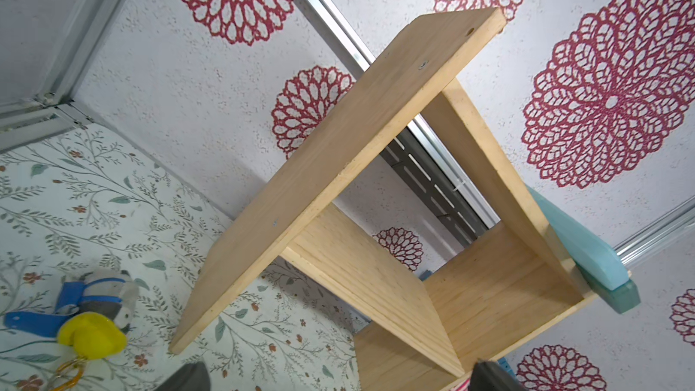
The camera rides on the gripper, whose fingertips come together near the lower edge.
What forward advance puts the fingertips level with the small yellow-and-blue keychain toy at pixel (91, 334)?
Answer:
Close to 14.2 centimeters.
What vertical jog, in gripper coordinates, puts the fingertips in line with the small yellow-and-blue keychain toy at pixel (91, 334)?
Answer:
It's 13.9 centimeters down.
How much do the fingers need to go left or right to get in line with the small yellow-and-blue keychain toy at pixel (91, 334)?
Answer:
Should be 25.2 centimeters to the left.
